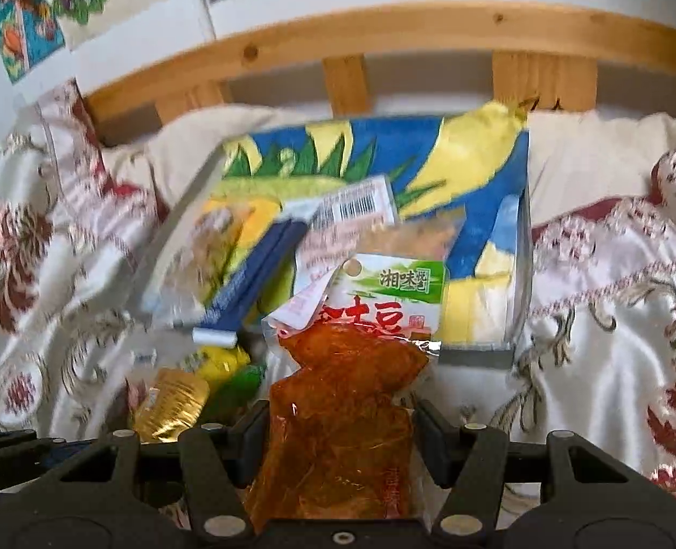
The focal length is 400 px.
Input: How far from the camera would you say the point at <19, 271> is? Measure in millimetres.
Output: 372
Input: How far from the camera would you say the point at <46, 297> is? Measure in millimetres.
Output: 388
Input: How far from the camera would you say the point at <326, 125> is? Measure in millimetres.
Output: 435
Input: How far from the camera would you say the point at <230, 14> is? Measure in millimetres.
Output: 460
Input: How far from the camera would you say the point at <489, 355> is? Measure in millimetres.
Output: 223
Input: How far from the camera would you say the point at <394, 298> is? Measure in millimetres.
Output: 156
